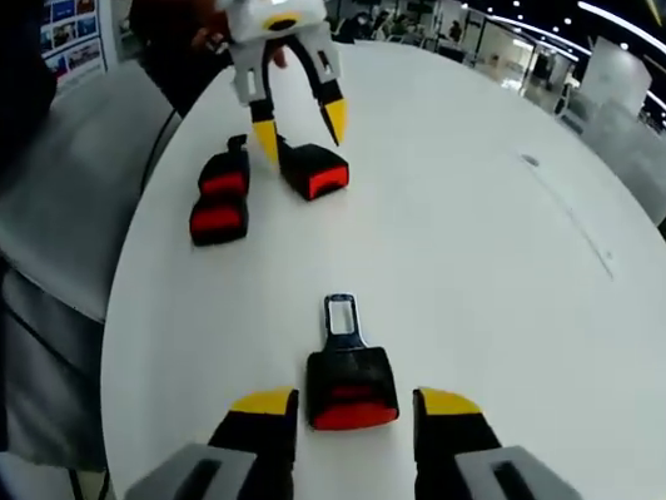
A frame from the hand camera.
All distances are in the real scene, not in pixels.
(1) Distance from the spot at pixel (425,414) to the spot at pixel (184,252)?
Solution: 22.7 centimeters.
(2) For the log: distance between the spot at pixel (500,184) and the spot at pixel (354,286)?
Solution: 25.6 centimeters.
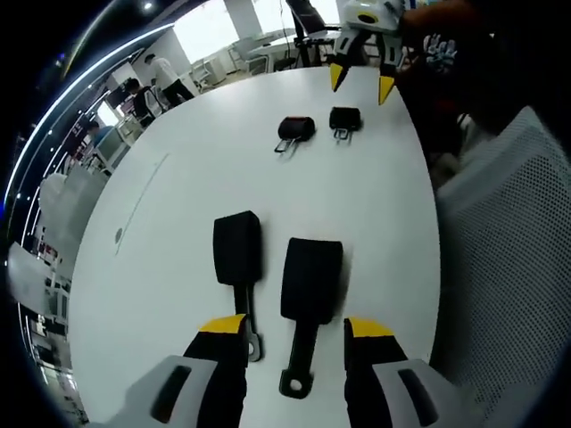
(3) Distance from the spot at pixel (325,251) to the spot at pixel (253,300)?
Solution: 9.0 centimeters.
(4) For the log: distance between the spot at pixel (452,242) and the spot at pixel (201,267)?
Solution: 30.1 centimeters.
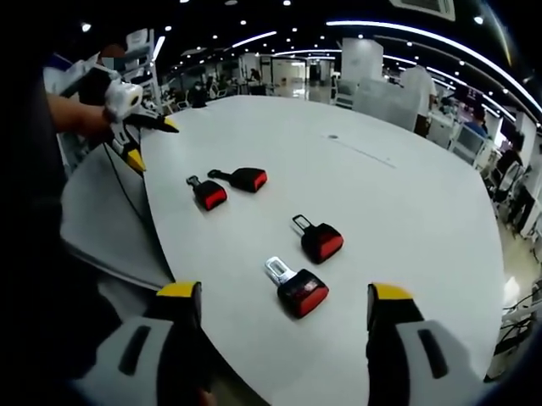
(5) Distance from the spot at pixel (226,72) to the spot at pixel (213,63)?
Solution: 58.9 centimeters.
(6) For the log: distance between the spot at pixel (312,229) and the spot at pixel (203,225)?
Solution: 18.9 centimeters.
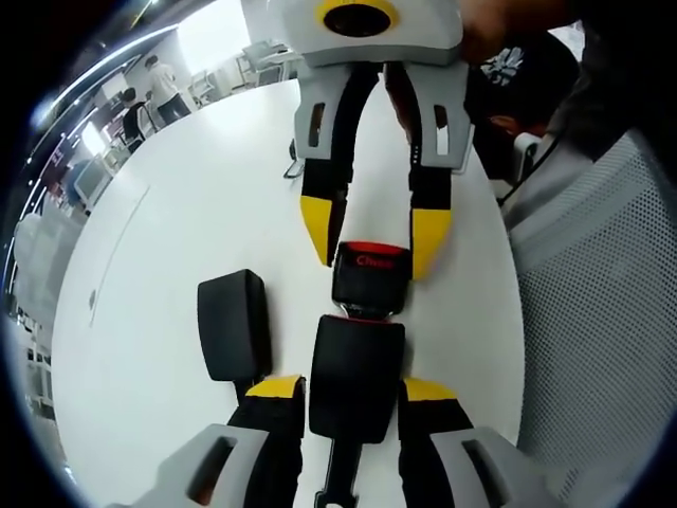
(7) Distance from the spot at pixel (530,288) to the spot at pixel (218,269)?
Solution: 28.3 centimeters.
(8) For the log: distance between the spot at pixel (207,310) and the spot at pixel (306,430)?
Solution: 10.6 centimeters.
